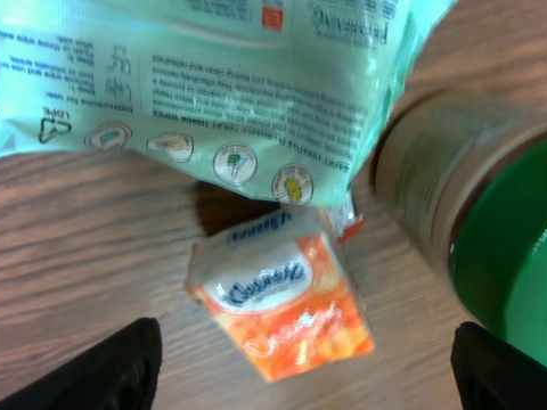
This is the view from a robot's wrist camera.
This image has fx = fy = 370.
What advance is still needed to bring the fingertips level with the teal packet at (243, 89)? 3.3 cm
can u tell if the teal packet at (243, 89) is left or right of gripper left
